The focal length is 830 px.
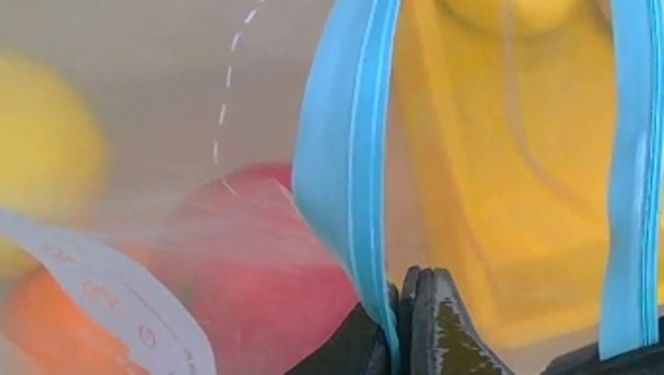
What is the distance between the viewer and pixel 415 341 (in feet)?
0.35

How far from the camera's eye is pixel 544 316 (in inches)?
16.45

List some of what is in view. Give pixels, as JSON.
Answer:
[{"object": "zipper", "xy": [349, 80]}]

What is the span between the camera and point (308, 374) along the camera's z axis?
97mm

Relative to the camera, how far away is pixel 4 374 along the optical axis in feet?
1.21
